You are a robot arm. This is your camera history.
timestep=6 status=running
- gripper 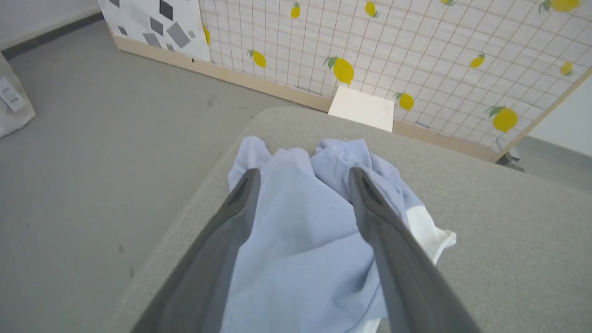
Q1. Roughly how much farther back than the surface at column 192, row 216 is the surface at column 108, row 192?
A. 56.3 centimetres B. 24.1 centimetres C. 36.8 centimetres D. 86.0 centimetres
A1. C.

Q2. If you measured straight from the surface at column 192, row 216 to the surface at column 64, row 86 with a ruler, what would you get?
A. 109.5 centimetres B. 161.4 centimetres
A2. A.

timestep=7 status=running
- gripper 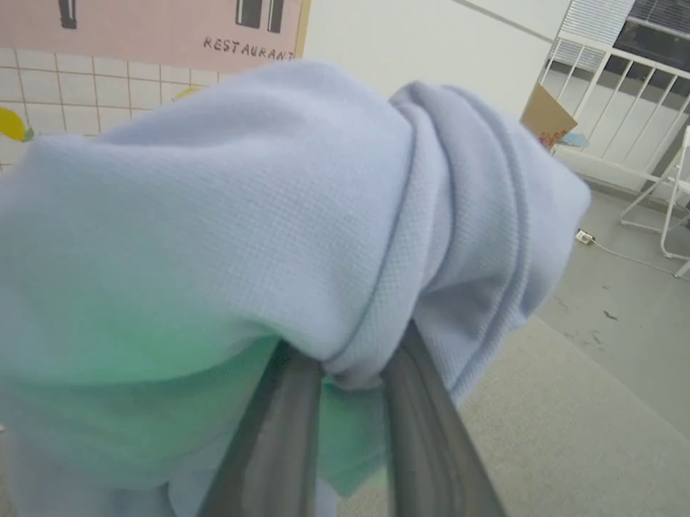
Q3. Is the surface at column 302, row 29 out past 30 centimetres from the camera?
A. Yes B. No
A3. A.

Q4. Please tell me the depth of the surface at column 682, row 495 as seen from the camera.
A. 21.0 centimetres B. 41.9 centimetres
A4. B.

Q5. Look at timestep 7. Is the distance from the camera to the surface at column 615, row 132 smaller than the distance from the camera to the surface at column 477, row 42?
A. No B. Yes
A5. A.

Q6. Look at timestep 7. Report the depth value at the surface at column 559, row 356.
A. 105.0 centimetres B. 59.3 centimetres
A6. B.

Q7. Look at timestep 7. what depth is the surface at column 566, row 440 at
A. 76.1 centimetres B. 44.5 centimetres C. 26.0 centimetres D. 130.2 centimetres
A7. B.

